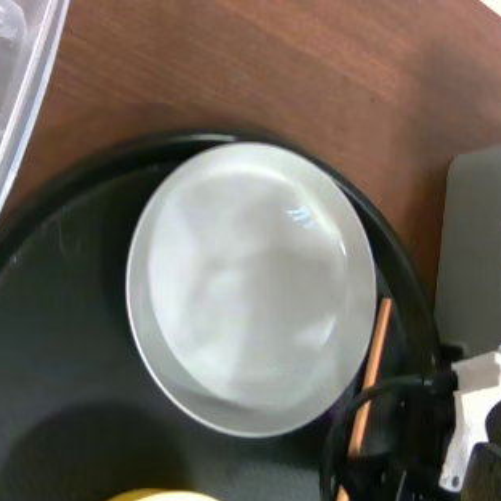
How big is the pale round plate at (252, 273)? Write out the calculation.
Real span: about 19.2 cm
Opposite edges: (251, 143), (251, 435)
Apparent span = 435 - 143 = 292 px
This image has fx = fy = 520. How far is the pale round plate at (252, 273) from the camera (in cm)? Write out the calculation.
Depth = focal length * real span / apparent span = 520 * 19.2 / 292 = 34.2 cm
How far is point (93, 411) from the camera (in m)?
0.303
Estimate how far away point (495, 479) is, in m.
0.086
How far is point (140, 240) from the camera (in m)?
0.314
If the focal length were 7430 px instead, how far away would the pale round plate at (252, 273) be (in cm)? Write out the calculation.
Depth = focal length * real span / apparent span = 7430 * 19.2 / 292 = 488.5 cm
